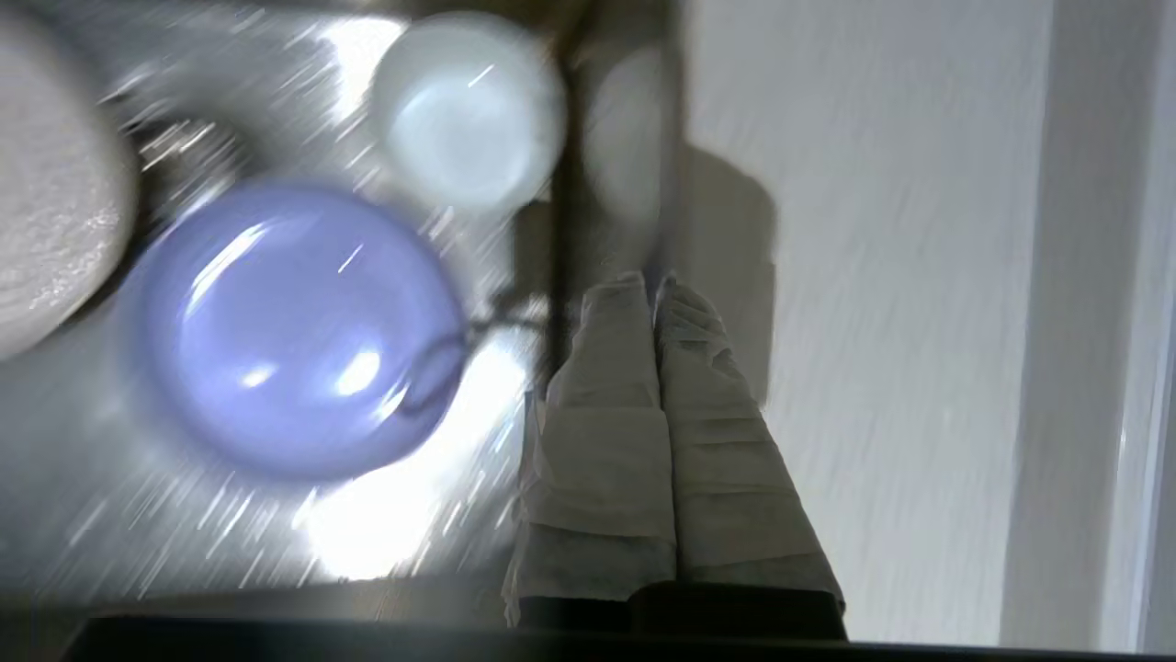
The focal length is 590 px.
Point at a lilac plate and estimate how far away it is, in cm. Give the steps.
Pixel: (294, 325)
Edge pixels: (149, 265), (452, 399)
Span in pixels = √((452 - 149)² + (399 - 265)²) = 331 px
True span ≈ 20.0 cm
Depth = focal length · true span / span in pixels = 590 · 20.0 / 331 = 35.6 cm
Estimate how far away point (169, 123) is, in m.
0.356
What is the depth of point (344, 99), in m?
0.380
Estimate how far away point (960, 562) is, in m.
0.266
